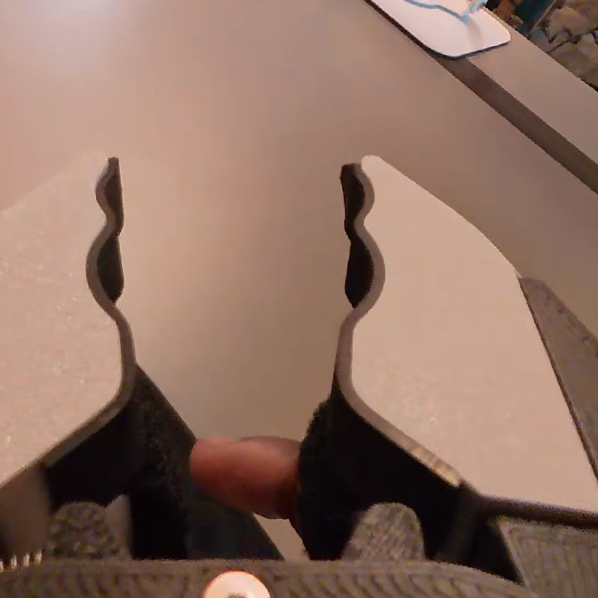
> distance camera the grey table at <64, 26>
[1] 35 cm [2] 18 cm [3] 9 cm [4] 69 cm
1
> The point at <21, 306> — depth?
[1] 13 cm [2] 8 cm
2
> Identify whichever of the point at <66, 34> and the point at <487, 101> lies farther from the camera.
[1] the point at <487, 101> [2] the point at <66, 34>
1
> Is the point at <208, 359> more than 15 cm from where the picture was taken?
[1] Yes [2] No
1
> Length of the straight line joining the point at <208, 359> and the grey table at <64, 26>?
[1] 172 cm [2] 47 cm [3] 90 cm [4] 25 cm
4
